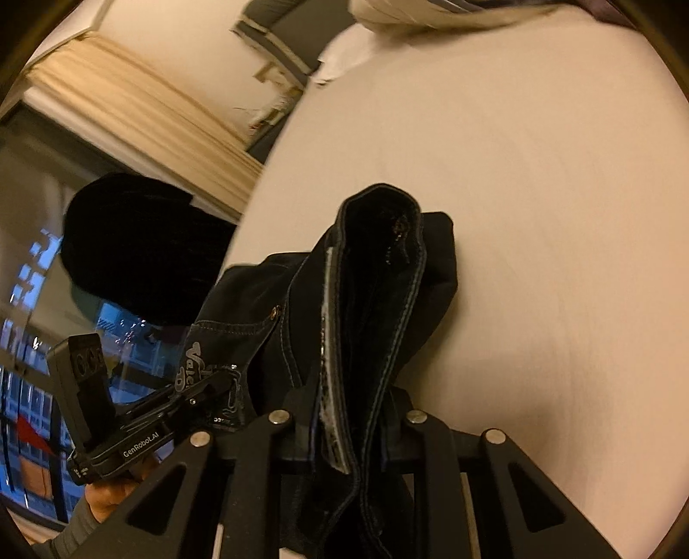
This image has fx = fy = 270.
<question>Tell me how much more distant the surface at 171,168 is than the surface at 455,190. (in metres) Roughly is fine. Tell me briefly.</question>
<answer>Just about 0.79 m.</answer>
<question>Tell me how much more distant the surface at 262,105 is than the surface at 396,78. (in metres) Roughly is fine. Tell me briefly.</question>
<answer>Just about 0.97 m.</answer>
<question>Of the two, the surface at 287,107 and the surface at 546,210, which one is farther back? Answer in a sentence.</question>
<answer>It's the surface at 287,107.</answer>
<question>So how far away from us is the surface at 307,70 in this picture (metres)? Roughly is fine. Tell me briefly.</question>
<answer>Roughly 1.08 m.</answer>
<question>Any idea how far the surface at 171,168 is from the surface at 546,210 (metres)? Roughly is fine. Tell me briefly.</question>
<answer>Approximately 1.45 m.</answer>
